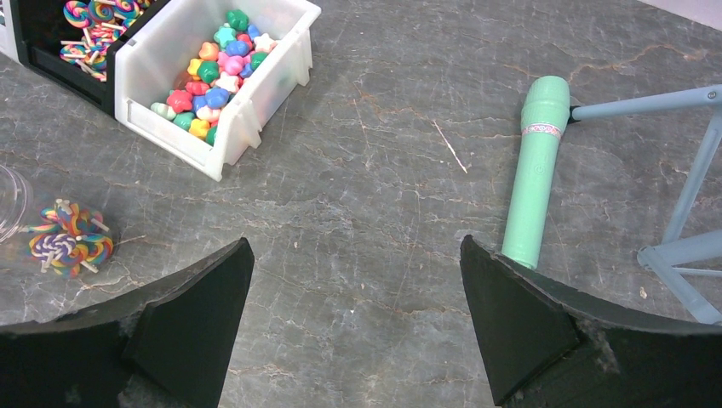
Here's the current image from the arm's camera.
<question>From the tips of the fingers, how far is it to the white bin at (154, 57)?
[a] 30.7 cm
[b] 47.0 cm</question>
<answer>[a]</answer>
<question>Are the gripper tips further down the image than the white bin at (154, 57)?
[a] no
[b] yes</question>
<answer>[b]</answer>
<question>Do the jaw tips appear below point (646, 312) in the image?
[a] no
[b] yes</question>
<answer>[a]</answer>
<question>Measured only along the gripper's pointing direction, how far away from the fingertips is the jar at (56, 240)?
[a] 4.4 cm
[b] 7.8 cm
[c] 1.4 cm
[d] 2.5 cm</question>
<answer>[b]</answer>
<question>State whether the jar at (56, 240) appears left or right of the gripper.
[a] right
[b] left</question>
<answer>[b]</answer>
